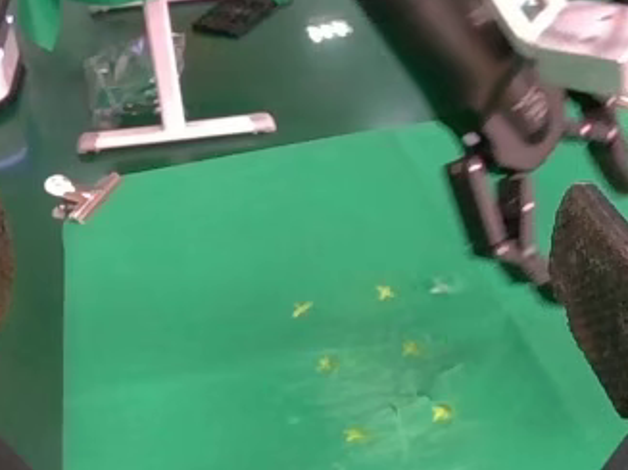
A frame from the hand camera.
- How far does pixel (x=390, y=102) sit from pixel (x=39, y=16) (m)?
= 0.951
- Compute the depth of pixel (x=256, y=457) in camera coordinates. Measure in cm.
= 55.0
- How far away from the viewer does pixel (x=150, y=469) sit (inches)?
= 21.4
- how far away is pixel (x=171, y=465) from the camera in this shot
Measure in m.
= 0.546
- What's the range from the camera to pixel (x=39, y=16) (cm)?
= 171.9
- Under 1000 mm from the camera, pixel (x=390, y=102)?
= nope
